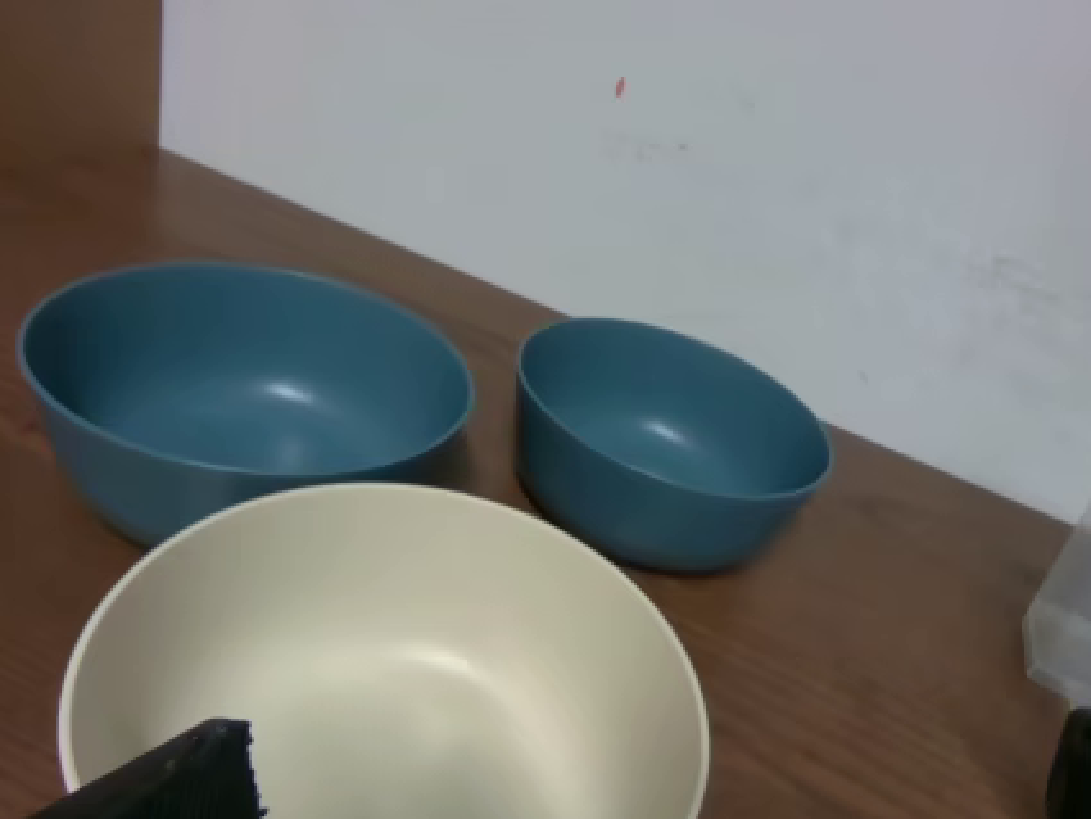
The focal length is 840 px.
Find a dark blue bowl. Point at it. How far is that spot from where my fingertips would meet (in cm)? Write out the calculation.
Where the fingertips would meet: pixel (629, 759), depth ≈ 9.5 cm
Dark blue bowl: pixel (240, 383), depth ≈ 40.3 cm
Forward = object depth - fingertip depth = 40.3 - 9.5 = 30.8 cm
Right of the fingertips ≈ -19.2 cm
Down from the fingertips ≈ -7.3 cm
Distance = sqrt(forward^2 + right^2 + down^2) = sqrt(30.8^2 + (-19.2)^2 + (-7.3)^2) = 37.0 cm
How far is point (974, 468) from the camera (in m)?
0.599
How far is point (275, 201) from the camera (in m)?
0.638
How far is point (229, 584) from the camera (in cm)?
26.3
